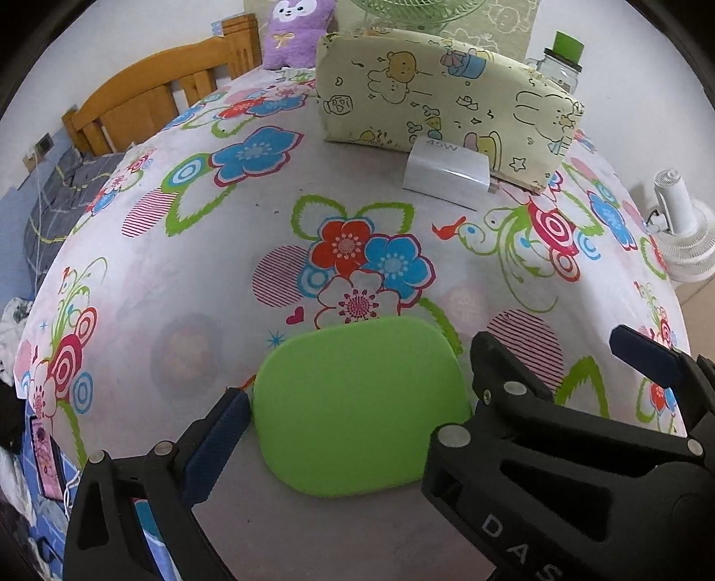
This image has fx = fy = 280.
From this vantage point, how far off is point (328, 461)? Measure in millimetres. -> 95 mm.
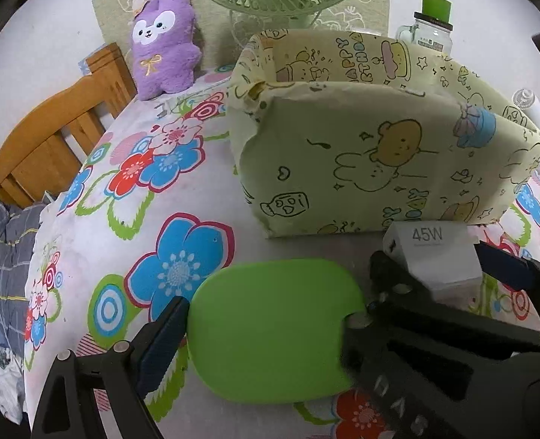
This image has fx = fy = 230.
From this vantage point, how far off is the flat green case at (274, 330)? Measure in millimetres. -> 96 mm.
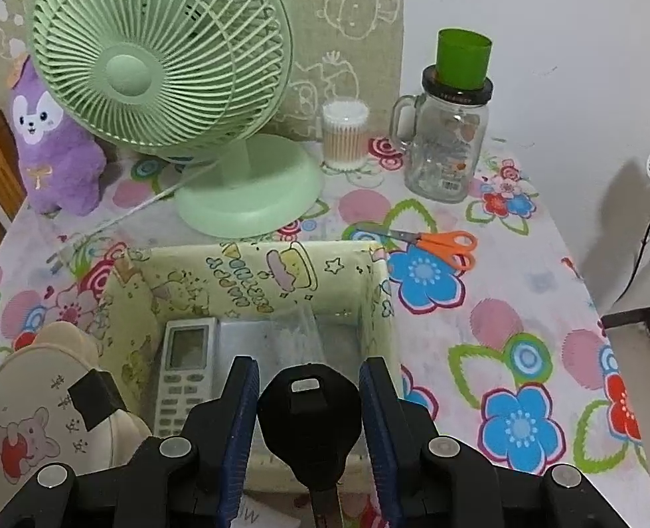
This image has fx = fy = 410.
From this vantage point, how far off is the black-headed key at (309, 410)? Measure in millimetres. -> 108 mm.
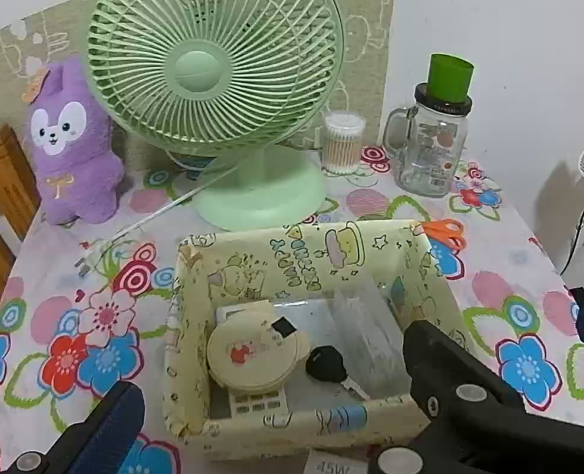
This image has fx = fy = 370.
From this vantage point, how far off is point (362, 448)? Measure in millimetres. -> 247 mm.
